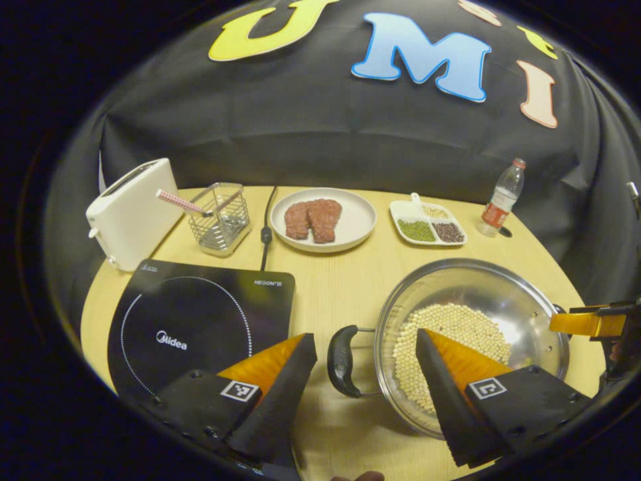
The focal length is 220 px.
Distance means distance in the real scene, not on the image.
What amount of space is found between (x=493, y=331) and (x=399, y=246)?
0.25m

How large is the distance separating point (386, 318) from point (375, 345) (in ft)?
0.12

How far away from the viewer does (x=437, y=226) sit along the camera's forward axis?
1.388 ft

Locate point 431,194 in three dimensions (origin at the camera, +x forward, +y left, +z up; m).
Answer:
(0.543, -0.315, 0.153)

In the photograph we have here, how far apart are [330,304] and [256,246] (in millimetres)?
189

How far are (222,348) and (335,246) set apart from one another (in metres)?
0.25

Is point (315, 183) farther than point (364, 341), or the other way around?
point (315, 183)

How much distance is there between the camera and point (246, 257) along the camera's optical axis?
0.37 m

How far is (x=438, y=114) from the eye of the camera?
0.37 metres

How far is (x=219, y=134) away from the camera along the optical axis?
1.506 ft

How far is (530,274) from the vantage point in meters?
0.30

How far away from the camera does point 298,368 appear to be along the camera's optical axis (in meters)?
0.11

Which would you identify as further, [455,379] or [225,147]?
[225,147]

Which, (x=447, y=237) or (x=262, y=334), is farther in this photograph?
(x=447, y=237)

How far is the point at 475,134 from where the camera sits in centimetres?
37.7

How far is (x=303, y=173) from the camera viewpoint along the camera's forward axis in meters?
0.54

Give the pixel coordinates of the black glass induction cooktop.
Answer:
(193, 325)

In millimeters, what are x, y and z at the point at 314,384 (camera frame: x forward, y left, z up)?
(200, 18, -192)
